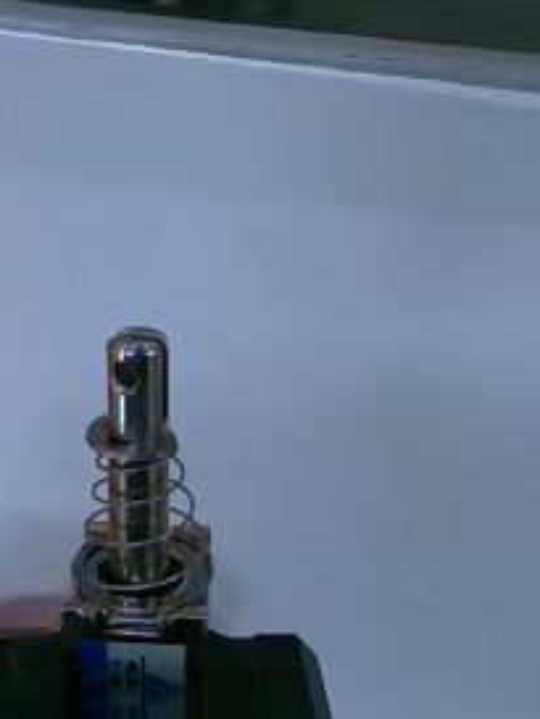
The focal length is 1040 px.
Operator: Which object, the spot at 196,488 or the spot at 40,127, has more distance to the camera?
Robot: spot at 196,488
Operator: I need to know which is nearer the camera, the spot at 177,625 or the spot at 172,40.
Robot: spot at 177,625
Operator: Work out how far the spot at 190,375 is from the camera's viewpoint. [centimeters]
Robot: 19.6
